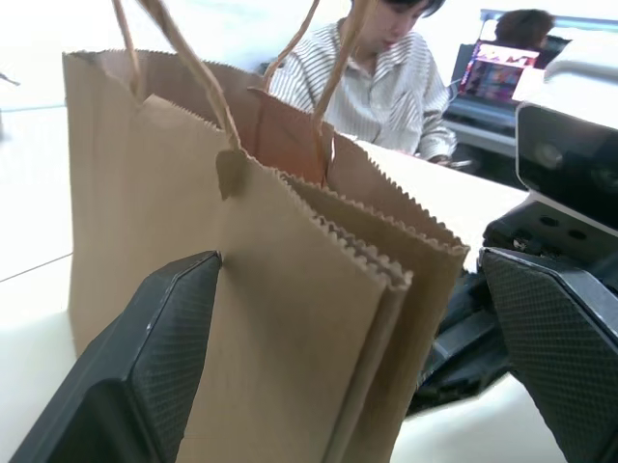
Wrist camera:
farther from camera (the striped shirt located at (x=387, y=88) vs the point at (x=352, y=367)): striped shirt located at (x=387, y=88)
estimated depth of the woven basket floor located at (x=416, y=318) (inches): No woven basket floor in view
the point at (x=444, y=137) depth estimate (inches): 40.0
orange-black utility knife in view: No
